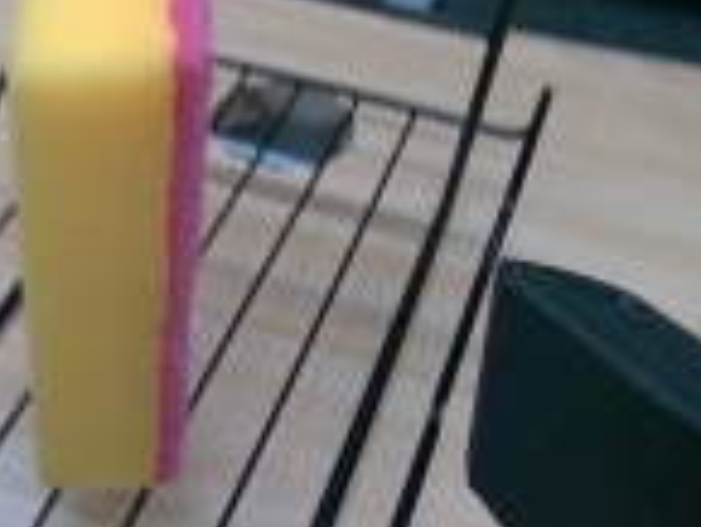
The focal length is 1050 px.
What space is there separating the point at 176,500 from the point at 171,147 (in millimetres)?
128

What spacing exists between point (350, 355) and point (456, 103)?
125mm

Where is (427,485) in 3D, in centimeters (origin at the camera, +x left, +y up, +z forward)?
(-1.8, -5.6, 27.5)

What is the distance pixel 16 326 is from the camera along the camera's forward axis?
290mm

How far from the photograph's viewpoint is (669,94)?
41.1 centimetres

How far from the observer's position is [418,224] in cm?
34.3

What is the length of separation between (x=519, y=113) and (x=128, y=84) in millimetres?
260

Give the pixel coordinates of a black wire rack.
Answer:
(311, 514)

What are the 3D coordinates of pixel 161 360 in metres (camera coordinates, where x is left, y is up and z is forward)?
(0.034, -0.018, 0.189)

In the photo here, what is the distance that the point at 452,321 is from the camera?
316mm

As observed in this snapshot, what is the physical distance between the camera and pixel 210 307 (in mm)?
307

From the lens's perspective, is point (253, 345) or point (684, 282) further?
point (684, 282)

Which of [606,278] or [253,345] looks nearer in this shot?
[253,345]

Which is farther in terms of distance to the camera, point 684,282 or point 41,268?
point 684,282

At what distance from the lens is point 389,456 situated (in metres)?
0.28

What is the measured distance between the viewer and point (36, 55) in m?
0.15

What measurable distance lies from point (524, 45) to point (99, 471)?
270 mm

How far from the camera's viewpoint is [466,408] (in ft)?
0.97
